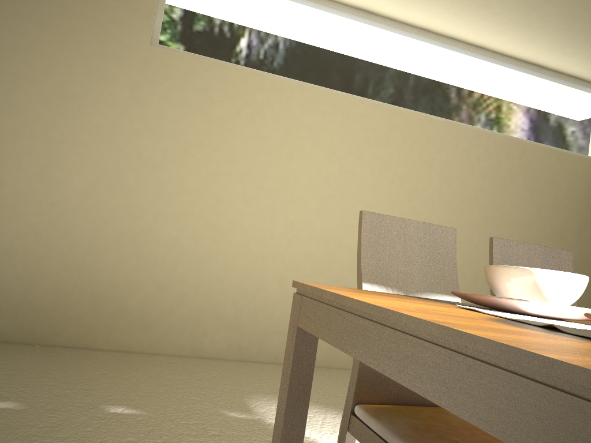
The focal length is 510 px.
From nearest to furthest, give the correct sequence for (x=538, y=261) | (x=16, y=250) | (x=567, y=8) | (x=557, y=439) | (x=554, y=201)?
(x=557, y=439) → (x=538, y=261) → (x=16, y=250) → (x=567, y=8) → (x=554, y=201)

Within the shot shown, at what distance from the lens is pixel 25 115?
11.3ft

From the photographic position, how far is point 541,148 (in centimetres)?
480

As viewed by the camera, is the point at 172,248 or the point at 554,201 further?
the point at 554,201

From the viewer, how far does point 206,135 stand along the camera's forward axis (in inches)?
151

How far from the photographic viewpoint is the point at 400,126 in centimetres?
434

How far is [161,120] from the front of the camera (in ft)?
12.2

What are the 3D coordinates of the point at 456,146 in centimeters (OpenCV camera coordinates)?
(142, -66, 451)

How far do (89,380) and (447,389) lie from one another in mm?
2646

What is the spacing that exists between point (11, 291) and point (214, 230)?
141cm

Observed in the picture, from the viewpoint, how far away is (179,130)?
12.4 feet

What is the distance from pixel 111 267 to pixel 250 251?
3.30 feet

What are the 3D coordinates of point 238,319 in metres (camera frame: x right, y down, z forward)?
(-0.43, 0.75, 3.88)

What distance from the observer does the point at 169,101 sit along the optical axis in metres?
3.75

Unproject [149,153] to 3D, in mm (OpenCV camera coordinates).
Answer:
(-1052, -494, 3696)

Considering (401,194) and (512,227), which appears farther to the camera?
(512,227)

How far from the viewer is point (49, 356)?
10.6 feet

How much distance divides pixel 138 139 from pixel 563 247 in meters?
3.95

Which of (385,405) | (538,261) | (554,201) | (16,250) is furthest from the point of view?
(554,201)

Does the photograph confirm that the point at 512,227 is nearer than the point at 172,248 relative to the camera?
No

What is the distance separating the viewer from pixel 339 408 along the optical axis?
3.03m

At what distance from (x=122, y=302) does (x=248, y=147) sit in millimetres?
1459

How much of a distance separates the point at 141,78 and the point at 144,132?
1.29 feet
